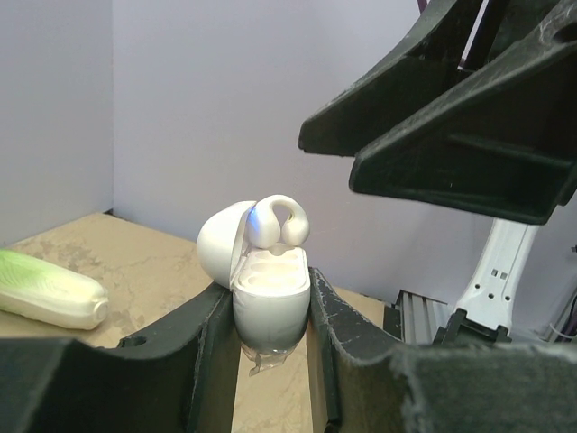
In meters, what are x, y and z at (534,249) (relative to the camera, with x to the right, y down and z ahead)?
(0.452, 0.057, 0.656)

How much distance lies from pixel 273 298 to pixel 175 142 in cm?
77.0

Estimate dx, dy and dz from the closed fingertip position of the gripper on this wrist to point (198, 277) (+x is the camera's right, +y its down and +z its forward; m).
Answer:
(-0.175, 0.087, 0.527)

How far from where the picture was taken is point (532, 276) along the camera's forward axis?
0.673m

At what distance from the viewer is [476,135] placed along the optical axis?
0.405 ft

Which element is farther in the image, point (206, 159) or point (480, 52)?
point (206, 159)

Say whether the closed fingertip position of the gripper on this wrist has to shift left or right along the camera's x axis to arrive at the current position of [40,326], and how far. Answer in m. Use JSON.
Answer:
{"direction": "left", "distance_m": 0.347}

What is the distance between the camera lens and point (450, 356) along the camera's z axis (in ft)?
0.110

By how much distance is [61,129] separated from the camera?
2.273ft

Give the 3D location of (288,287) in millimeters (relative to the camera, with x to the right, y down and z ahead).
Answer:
(-2, 20, 106)

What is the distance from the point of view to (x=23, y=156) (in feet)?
2.080

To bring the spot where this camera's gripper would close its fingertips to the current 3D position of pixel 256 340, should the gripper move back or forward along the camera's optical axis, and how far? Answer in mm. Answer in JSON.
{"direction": "back", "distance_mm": 44}

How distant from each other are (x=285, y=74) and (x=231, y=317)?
66.8 centimetres

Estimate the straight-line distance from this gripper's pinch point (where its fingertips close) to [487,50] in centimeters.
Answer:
14.4

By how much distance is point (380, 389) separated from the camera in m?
0.035

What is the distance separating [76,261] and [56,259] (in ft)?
0.107

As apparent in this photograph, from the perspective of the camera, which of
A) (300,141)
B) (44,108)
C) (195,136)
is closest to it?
(300,141)

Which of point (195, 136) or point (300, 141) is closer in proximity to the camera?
point (300, 141)

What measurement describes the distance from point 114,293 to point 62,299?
4.90 inches

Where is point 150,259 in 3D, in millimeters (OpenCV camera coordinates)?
(-288, 80, 699)

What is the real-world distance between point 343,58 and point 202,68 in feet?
0.956

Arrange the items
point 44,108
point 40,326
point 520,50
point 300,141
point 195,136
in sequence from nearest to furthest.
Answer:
point 520,50
point 300,141
point 40,326
point 44,108
point 195,136

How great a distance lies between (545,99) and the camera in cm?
12.3

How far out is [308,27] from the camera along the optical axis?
0.647 metres

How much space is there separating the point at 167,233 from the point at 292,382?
18.85 inches

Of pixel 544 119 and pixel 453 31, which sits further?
pixel 453 31

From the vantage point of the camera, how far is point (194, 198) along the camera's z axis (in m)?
0.825
